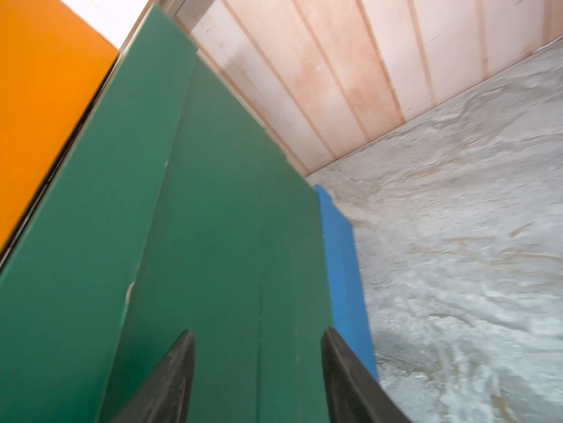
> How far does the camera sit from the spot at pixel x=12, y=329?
I'd estimate 64 millimeters.
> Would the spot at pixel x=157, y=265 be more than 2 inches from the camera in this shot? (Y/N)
Y.
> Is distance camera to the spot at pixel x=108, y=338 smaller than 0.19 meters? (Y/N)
Y.
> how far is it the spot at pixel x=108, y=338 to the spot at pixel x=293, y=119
Close to 440 millimeters.
